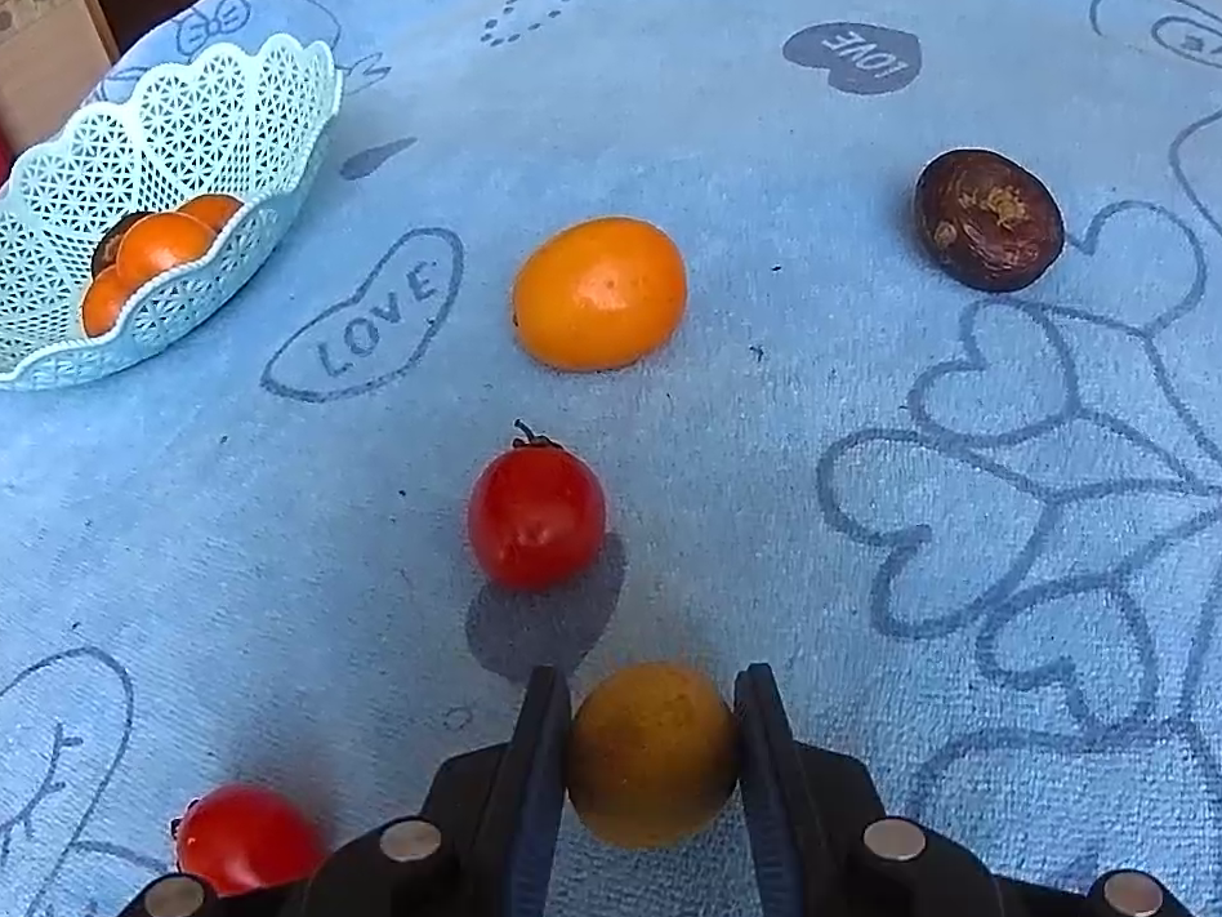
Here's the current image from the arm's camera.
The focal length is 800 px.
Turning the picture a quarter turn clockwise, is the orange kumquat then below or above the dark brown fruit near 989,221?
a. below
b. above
b. above

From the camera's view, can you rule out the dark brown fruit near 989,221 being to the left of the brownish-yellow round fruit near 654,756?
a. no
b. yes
b. yes

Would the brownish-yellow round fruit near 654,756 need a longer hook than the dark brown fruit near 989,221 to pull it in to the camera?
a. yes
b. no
b. no

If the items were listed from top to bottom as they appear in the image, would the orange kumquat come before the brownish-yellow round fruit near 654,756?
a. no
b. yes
b. yes

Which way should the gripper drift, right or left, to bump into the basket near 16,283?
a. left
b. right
a. left

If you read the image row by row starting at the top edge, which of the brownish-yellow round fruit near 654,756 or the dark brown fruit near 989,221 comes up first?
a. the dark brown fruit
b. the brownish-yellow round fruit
a. the dark brown fruit

